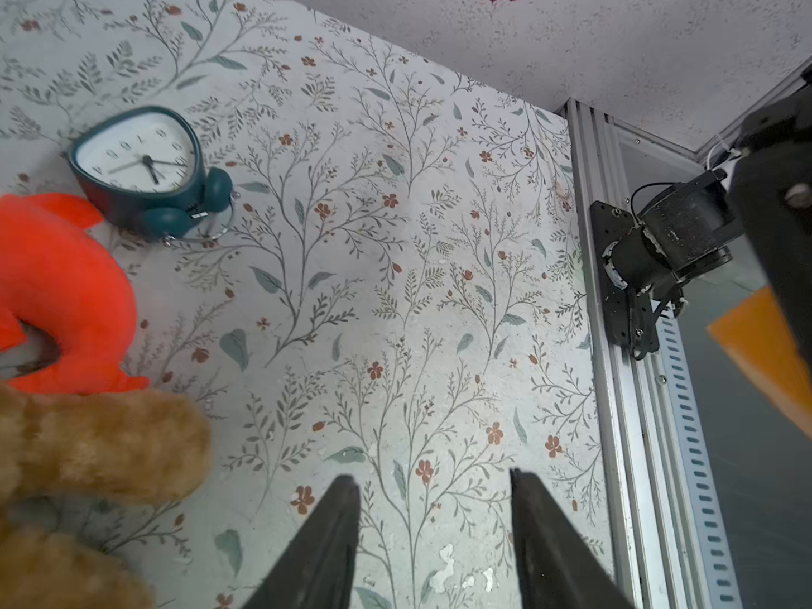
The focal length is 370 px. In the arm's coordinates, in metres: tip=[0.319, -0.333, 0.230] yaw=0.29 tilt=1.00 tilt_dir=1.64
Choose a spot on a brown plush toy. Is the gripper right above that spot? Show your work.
Brown plush toy: pixel (124, 448)
Spot straight below the gripper: (354, 496)
Error right in the image ~ -0.132 m
Error up in the image ~ 0.023 m
Image right, in the arm's axes = (cos(yaw), sin(yaw)) = (cos(0.29), sin(0.29)) = (0.958, 0.286)
Image up, in the arm's axes = (-sin(yaw), cos(yaw)) = (-0.286, 0.958)
Move = error right * image right + error up * image up = -0.132 * (0.958, 0.286) + 0.023 * (-0.286, 0.958) = (-0.133, -0.016) m
Target = tip + move = (0.319, -0.333) + (-0.133, -0.016) = (0.186, -0.349) m
Length of the move = sqrt((-0.133)**2 + (-0.016)**2) = 0.134 m
Lined up (within 0.02 m)? 0.134 >= 0.02, so no
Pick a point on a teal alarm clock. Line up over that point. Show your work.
Teal alarm clock: pixel (135, 160)
Spot straight below the gripper: (354, 496)
Error right in the image ~ -0.190 m
Error up in the image ~ 0.209 m
Image right, in the arm's axes = (cos(yaw), sin(yaw)) = (cos(0.29), sin(0.29)) = (0.958, 0.286)
Image up, in the arm's axes = (-sin(yaw), cos(yaw)) = (-0.286, 0.958)
Move = error right * image right + error up * image up = -0.190 * (0.958, 0.286) + 0.209 * (-0.286, 0.958) = (-0.242, 0.146) m
Target = tip + move = (0.319, -0.333) + (-0.242, 0.146) = (0.077, -0.187) m
Length of the move = sqrt((-0.242)**2 + 0.146**2) = 0.283 m
Already lined up (within 0.02 m)? 0.283 >= 0.02, so no
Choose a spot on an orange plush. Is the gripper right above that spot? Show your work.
Orange plush: pixel (20, 262)
Spot straight below the gripper: (354, 496)
Error right in the image ~ -0.211 m
Error up in the image ~ 0.114 m
Image right, in the arm's axes = (cos(yaw), sin(yaw)) = (cos(0.29), sin(0.29)) = (0.958, 0.286)
Image up, in the arm's axes = (-sin(yaw), cos(yaw)) = (-0.286, 0.958)
Move = error right * image right + error up * image up = -0.211 * (0.958, 0.286) + 0.114 * (-0.286, 0.958) = (-0.235, 0.049) m
Target = tip + move = (0.319, -0.333) + (-0.235, 0.049) = (0.084, -0.284) m
Length of the move = sqrt((-0.235)**2 + 0.049**2) = 0.240 m
Lined up (within 0.02 m)? 0.240 >= 0.02, so no
